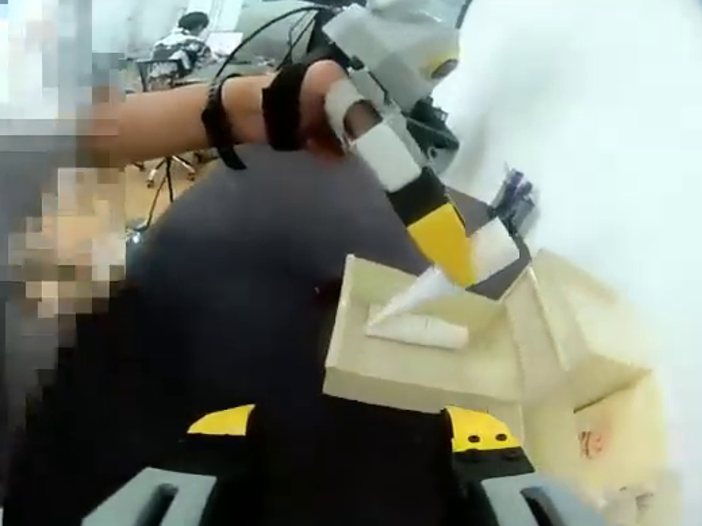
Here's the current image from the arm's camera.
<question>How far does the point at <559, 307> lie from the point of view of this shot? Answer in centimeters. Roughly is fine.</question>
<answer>about 21 cm</answer>
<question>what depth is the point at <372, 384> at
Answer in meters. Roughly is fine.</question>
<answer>about 0.21 m</answer>
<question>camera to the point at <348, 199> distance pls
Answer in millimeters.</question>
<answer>about 485 mm</answer>
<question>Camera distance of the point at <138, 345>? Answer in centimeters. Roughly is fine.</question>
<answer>about 20 cm</answer>
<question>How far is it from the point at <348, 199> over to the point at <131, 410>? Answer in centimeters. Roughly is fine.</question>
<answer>about 43 cm</answer>
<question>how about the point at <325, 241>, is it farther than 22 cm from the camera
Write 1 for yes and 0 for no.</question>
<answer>1</answer>
